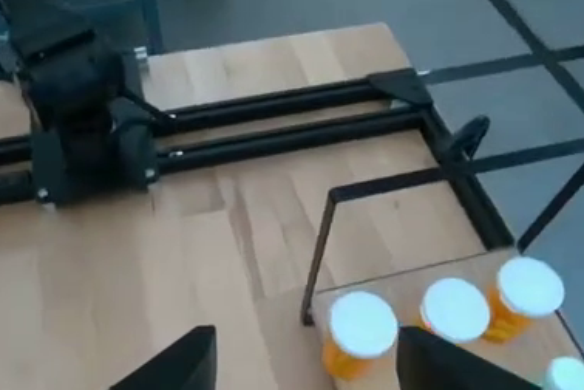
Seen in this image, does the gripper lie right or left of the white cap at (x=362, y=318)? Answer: Left
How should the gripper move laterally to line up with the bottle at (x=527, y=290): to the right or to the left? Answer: Right
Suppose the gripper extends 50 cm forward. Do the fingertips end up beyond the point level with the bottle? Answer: Yes
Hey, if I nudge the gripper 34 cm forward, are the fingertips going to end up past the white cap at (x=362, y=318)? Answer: Yes
